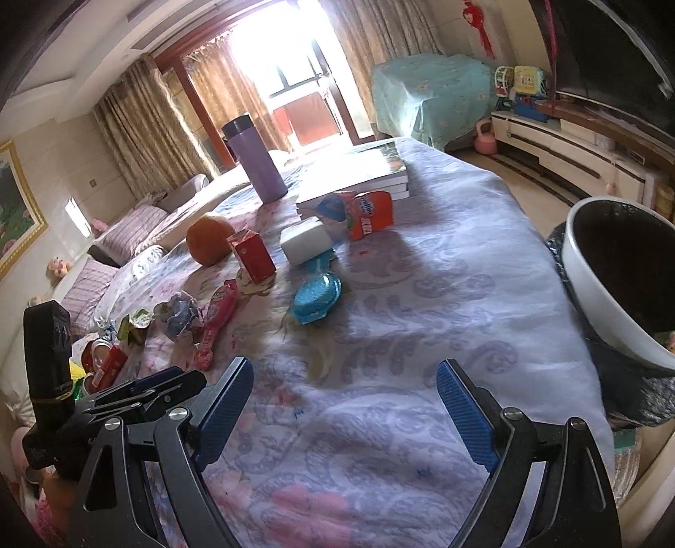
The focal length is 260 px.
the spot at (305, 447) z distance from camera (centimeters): 14.0
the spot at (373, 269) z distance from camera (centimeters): 22.7
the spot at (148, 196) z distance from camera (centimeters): 198.0
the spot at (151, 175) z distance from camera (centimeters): 196.9
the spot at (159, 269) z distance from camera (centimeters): 51.3
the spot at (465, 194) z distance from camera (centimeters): 26.1
